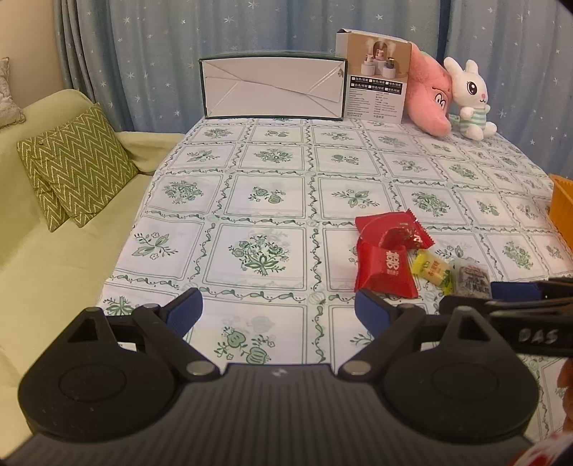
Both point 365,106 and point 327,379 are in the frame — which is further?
point 365,106

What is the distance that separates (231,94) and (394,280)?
43.6cm

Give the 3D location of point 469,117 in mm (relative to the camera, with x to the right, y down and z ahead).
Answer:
(410, -235, 433)

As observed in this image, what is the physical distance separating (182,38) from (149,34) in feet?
0.586

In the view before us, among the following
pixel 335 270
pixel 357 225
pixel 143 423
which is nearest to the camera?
pixel 143 423

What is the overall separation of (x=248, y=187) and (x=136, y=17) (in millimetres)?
1023

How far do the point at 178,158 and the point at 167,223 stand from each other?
144mm

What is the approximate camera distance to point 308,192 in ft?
1.000

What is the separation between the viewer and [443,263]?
7.91 inches

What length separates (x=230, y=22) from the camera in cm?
66.4

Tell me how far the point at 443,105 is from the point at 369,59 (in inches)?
7.79

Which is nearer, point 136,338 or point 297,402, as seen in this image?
point 297,402

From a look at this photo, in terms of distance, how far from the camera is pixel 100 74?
0.853 meters

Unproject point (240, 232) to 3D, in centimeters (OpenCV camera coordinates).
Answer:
(-3.7, 0.5, 25.6)

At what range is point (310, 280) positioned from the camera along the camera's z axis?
8.48 inches

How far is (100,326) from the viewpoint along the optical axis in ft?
0.234

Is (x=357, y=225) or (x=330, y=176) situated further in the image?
(x=330, y=176)

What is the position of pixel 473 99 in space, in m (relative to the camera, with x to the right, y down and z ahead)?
(0.415, -0.271, 0.412)

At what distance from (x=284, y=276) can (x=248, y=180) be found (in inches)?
5.81

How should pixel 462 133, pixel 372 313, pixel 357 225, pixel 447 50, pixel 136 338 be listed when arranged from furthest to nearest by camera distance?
1. pixel 447 50
2. pixel 462 133
3. pixel 357 225
4. pixel 372 313
5. pixel 136 338

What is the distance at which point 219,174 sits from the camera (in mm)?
330

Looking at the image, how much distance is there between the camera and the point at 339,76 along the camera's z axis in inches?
16.82

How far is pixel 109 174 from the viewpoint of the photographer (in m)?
0.858
